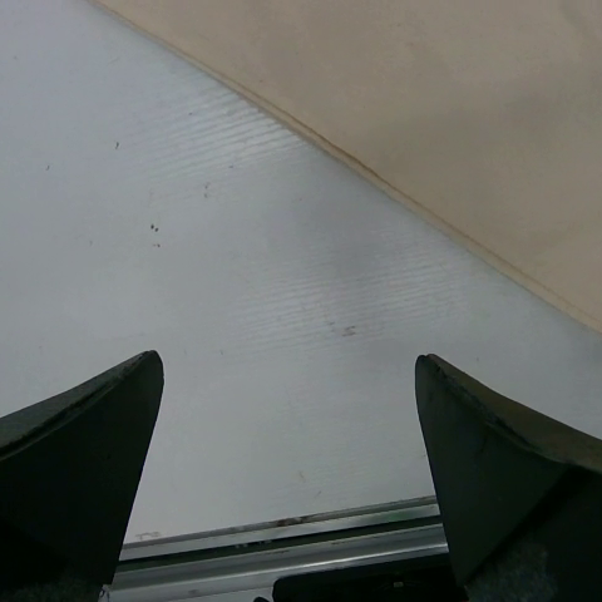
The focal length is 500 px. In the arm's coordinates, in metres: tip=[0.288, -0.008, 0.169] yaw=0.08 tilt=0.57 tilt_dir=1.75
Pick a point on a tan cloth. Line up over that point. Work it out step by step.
Tan cloth: at (538, 126)
Going straight down, the gripper lands at: (319, 255)
Error right in the picture ≈ 0.117 m
Error up in the picture ≈ 0.073 m
Picture right, in the arm's axes = (cos(yaw), sin(yaw)) = (cos(0.08), sin(0.08)) = (0.997, 0.080)
Picture up, in the arm's axes = (-sin(yaw), cos(yaw)) = (-0.080, 0.997)
Move = error right * picture right + error up * picture up = 0.117 * (0.997, 0.080) + 0.073 * (-0.080, 0.997) = (0.111, 0.082) m
New position = tip + move = (0.288, -0.008) + (0.111, 0.082) = (0.399, 0.074) m
Distance to move = sqrt(0.111^2 + 0.082^2) = 0.138 m
Lined up before the move (within 0.02 m)? 0.138 >= 0.02, so no
